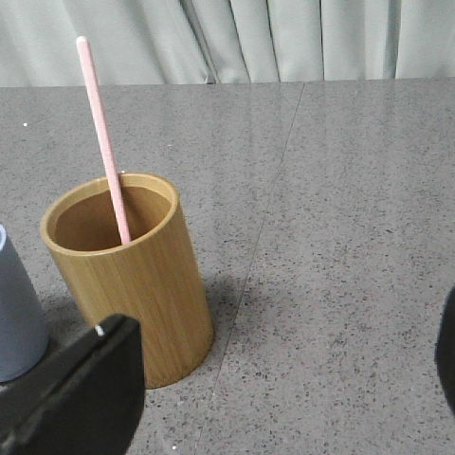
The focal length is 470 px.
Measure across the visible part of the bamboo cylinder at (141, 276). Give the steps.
Real size ≈ 14.9 cm
Opposite edges: (92, 181), (191, 370)
Size in pixels = √((191 - 92)² + (370 - 181)²) = 213 px
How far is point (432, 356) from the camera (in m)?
0.33
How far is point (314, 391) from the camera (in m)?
0.32
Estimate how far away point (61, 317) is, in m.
0.39
